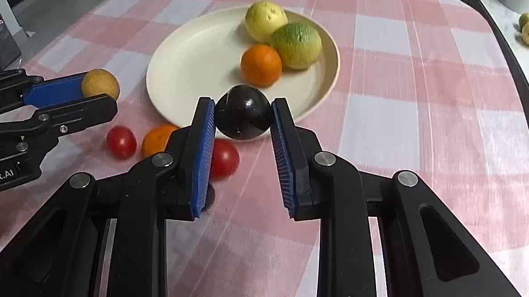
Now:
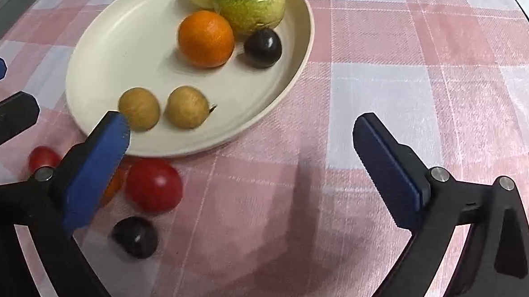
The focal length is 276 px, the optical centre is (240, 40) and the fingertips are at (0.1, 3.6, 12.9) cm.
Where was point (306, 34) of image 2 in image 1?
[333, 71]
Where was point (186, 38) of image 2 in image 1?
[248, 63]
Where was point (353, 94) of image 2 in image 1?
[361, 116]
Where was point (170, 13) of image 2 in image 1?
[230, 40]
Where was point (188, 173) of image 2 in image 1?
[241, 155]
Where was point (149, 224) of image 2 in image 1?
[211, 187]
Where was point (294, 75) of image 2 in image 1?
[321, 99]
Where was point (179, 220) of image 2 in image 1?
[231, 186]
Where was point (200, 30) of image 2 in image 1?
[260, 58]
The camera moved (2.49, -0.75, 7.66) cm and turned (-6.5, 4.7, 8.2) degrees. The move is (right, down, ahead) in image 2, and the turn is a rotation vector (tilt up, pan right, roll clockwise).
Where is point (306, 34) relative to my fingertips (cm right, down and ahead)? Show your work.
Same point in image 1: (333, 71)
Lens distortion: small
Without the rotation = (333, 71) rotated by (6.5, -4.7, -8.2) degrees = (309, 28)
Disparity in y = 28 - 34 = -6 px, too small to triangulate
Estimated depth ≈ 17.7 cm
Right of the camera = (x - centre x) * depth / focal length = (306 - 240) * 17.7 / 276 = 4.2 cm
Down from the camera = (y - centre y) * depth / focal length = (34 - 40) * 17.7 / 276 = -0.4 cm
From the fingertips = (right, down, depth) - fingertips = (4.2, -0.4, 17.7) - (0.1, 3.6, 12.9) = (4.1, -4.0, 4.8) cm
Between the fingers? no
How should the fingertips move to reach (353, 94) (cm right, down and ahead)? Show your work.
Same point in image 1: (361, 116)
Lens distortion: too large to triangulate
Estimated depth ≈ 16.4 cm
Right of the camera ≈ 7.2 cm
Down from the camera ≈ 3.5 cm
From the fingertips = (right, down, depth) - fingertips = (7.2, 3.5, 16.4) - (0.1, 3.6, 12.9) = (7.1, -0.1, 3.5) cm
Between the fingers? no
